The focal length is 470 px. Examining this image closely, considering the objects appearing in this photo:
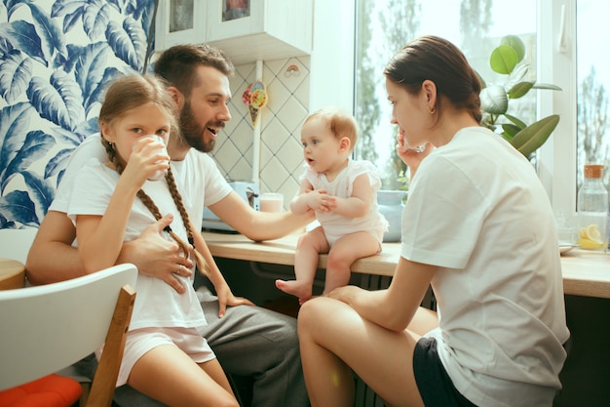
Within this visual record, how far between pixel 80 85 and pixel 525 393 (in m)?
2.14

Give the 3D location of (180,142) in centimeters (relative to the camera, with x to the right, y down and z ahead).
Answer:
(-42, -20, 159)

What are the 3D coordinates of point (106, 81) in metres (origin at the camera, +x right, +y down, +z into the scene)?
(-0.97, -0.60, 2.30)

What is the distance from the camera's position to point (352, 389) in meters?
1.24

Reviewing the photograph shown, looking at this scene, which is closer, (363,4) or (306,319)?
(306,319)

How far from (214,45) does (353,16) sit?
2.63ft

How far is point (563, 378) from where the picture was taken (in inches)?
72.0

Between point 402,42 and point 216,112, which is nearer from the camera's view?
point 216,112

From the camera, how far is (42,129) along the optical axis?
2.04 m

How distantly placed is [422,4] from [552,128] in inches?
39.0

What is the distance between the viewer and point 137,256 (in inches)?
46.9

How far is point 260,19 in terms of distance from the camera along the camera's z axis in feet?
6.70

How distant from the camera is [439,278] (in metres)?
1.01

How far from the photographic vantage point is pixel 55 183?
2096 mm

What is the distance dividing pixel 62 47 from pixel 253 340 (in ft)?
5.25

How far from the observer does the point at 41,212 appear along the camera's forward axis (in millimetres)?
2055

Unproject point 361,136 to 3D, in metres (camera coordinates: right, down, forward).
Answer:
(0.30, -0.36, 2.52)

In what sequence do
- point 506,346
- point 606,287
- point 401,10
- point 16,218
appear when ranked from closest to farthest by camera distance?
point 506,346
point 606,287
point 16,218
point 401,10

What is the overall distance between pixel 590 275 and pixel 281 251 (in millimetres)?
886

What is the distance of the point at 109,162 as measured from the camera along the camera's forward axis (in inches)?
52.2

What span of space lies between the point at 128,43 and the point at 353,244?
171 centimetres

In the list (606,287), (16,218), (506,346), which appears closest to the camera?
(506,346)
